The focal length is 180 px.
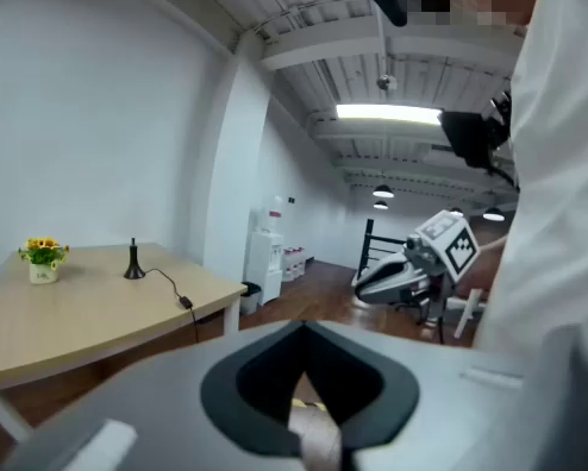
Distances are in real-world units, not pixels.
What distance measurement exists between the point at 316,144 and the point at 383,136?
4.367 ft

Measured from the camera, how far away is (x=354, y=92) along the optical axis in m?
2.087

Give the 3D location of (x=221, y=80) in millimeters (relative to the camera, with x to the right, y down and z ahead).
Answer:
(-660, -1441, 1276)

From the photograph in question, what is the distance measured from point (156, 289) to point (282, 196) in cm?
230.4

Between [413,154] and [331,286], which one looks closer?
[331,286]

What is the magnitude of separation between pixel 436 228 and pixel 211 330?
1747 millimetres

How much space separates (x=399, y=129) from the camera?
2.534m

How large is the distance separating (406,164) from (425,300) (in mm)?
4822

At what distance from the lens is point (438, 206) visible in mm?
4232

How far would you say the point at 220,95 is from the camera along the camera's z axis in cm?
127.7

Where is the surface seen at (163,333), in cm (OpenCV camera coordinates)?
(-38.1, 29.1, 41.9)

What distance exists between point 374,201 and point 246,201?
14.047 feet

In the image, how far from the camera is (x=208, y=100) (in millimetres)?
1291

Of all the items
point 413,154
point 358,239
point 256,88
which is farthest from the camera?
point 358,239

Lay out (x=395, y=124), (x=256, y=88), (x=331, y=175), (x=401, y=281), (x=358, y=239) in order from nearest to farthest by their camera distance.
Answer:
(x=401, y=281) → (x=256, y=88) → (x=395, y=124) → (x=331, y=175) → (x=358, y=239)

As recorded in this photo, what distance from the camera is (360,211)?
5043mm

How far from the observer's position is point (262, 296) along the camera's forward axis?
1931mm

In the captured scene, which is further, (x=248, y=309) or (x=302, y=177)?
(x=302, y=177)

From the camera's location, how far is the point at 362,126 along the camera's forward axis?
9.179 ft

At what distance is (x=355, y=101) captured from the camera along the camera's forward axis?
7.528ft

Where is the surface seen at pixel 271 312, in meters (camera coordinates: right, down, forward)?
(-0.235, 0.832, 1.847)

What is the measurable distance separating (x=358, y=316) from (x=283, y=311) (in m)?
0.896

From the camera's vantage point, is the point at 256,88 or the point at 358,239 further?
the point at 358,239
